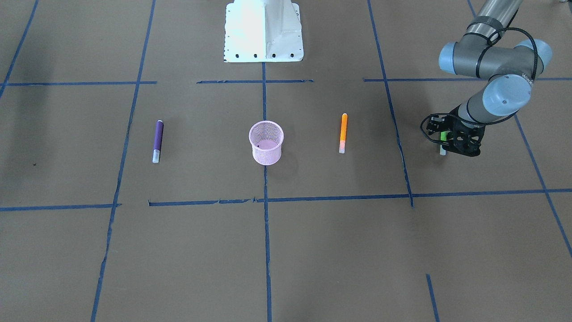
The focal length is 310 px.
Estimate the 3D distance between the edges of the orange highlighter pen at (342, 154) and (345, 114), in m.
0.13
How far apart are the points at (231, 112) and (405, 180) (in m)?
0.55
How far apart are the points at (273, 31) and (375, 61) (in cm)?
35.9
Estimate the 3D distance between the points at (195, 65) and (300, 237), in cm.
64.9
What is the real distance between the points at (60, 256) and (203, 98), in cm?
56.1
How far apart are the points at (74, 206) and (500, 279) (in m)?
1.11
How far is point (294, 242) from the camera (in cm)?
78.9
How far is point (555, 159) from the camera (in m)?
0.93
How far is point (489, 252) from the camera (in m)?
0.81
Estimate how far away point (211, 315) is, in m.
0.72
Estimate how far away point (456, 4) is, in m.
1.19
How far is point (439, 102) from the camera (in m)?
1.00
